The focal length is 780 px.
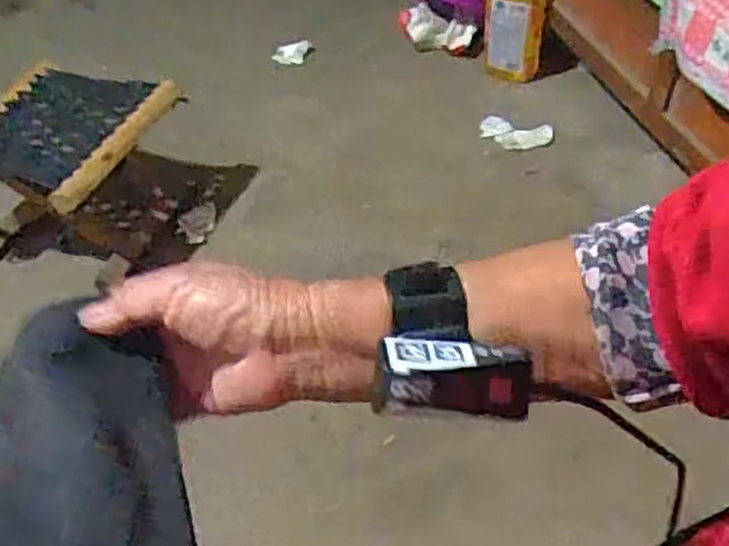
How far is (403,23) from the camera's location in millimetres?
1672

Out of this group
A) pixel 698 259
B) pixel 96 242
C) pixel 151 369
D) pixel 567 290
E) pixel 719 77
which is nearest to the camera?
pixel 698 259

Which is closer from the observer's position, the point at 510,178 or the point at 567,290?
the point at 567,290

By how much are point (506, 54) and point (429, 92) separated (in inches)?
7.70

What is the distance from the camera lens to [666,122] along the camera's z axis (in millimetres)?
1200

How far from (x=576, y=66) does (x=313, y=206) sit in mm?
603

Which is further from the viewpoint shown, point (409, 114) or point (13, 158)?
point (409, 114)

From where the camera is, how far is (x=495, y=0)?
144.2cm

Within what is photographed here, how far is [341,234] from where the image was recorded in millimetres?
1383

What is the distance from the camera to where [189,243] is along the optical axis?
4.077 ft

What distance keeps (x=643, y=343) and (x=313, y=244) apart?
40.87 inches

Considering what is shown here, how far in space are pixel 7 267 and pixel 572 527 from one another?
2.980ft

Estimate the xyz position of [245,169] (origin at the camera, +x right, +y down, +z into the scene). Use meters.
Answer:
(-0.203, -0.178, 1.334)

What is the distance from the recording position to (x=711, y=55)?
1.03 m

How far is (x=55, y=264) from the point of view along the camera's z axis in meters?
1.24

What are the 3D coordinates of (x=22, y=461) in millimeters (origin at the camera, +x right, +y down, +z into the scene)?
(-157, 87, 372)

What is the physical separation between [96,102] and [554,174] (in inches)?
30.61

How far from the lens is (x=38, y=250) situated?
1.22 metres

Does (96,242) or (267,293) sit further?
(96,242)

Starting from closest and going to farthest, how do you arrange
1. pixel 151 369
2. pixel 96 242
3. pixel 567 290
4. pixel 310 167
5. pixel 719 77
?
pixel 567 290, pixel 151 369, pixel 719 77, pixel 96 242, pixel 310 167

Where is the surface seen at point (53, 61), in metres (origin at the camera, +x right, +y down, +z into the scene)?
(-0.782, -0.535, 1.977)

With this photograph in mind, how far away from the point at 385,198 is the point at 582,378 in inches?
41.33

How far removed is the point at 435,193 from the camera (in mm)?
1416
